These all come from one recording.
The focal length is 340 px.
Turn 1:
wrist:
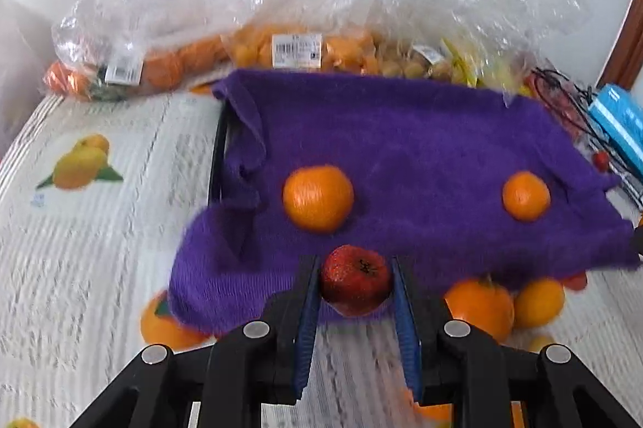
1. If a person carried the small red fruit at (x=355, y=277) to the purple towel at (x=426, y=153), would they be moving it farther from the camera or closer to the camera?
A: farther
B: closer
A
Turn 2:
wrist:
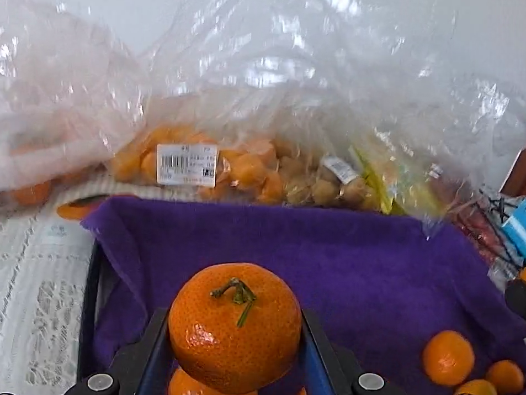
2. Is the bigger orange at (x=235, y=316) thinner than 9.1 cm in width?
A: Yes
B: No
A
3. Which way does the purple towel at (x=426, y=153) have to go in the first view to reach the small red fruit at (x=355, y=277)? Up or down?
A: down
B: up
A
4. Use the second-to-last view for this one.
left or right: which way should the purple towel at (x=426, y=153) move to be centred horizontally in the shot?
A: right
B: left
B
